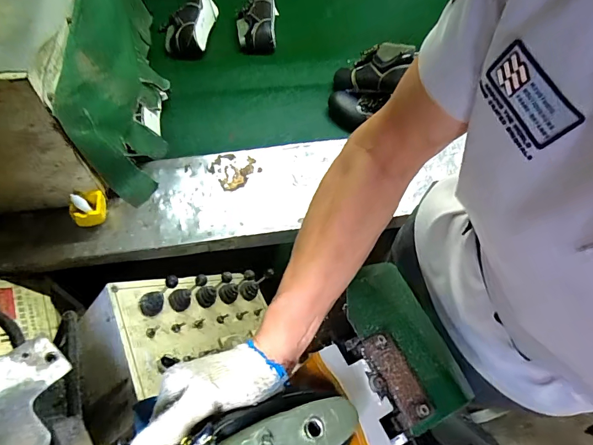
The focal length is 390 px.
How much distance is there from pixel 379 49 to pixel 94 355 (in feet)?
3.035

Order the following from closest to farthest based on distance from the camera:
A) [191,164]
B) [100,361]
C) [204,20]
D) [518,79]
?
1. [518,79]
2. [100,361]
3. [191,164]
4. [204,20]

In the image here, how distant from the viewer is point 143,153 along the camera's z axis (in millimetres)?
880

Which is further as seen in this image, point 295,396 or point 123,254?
point 123,254

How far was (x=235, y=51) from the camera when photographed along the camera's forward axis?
1.174 meters

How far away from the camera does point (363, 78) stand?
1.018 metres

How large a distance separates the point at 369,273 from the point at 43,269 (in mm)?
677

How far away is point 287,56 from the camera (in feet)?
3.976

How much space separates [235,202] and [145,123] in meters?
0.313

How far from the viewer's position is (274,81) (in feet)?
3.715

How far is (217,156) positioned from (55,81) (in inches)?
14.19

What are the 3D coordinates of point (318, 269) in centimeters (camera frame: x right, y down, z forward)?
(2.0, 4.6, 38.4)

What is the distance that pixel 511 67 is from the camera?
0.241 metres

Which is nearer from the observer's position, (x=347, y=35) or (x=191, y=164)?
(x=191, y=164)

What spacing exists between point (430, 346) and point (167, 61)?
3.338 feet

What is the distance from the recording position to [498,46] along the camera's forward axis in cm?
24.6

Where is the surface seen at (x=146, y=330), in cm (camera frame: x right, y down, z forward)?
(-24.8, 17.9, 63.9)

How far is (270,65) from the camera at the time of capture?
1.172 m

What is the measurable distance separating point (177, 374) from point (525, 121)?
33.2 centimetres

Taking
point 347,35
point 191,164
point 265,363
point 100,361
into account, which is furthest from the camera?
point 347,35

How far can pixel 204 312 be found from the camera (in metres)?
0.746

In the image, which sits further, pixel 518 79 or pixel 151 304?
pixel 151 304

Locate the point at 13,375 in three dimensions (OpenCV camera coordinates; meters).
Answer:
(-0.241, 0.130, 0.325)
